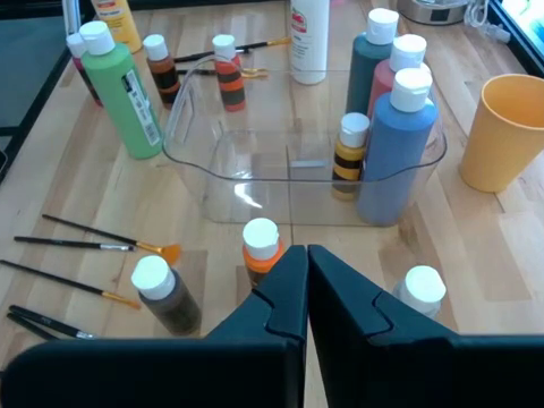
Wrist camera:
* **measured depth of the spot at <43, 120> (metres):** 0.533
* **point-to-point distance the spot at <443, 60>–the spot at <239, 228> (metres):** 0.421
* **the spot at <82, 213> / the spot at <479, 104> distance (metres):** 0.443
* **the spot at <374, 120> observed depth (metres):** 0.299
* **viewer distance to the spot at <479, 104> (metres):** 0.348
